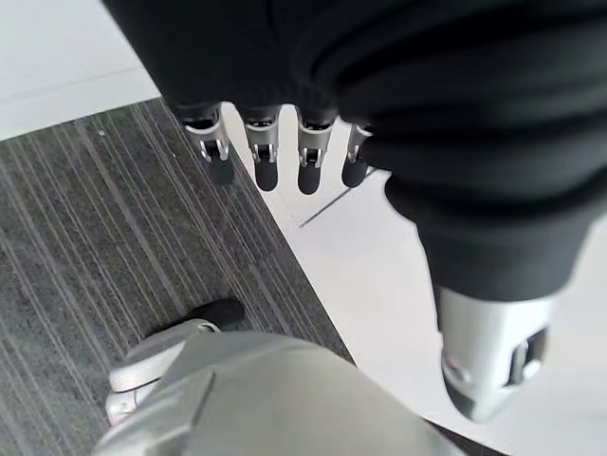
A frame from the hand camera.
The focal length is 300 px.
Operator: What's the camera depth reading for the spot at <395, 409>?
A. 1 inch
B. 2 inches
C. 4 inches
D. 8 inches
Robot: C
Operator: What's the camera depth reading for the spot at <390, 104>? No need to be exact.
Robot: 2 inches
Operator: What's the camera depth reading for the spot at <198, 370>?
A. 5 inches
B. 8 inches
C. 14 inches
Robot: A
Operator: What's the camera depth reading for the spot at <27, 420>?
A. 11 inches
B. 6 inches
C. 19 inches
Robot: C
